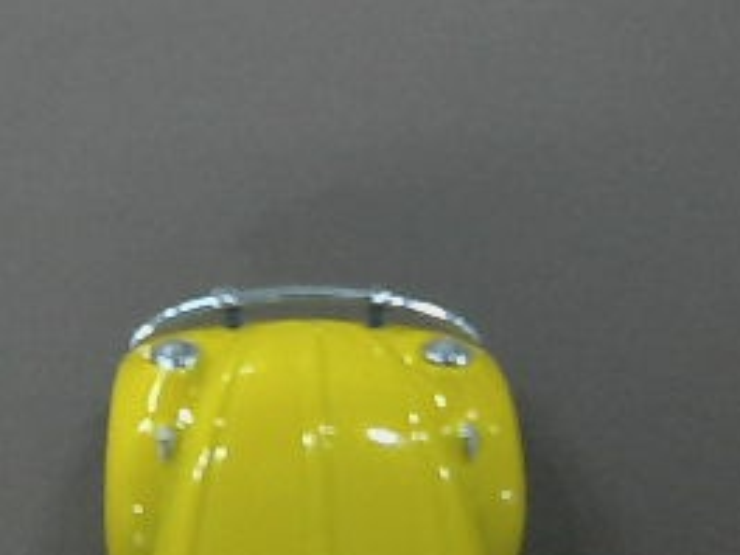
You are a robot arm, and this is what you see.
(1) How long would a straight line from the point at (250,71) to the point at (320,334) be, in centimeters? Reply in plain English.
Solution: The actual distance between the point at (250,71) and the point at (320,334) is close to 5.8cm.
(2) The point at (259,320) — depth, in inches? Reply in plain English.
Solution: In this image, the depth of the point at (259,320) is roughly 7.1in.
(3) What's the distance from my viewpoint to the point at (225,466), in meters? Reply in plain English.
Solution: From where the picture was taken, the point at (225,466) is about 0.136m away.
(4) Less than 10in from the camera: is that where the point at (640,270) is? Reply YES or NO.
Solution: YES
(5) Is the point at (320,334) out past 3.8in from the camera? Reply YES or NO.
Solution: YES
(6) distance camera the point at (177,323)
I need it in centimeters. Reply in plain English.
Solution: The camera is separated from the point at (177,323) by 18.0cm.
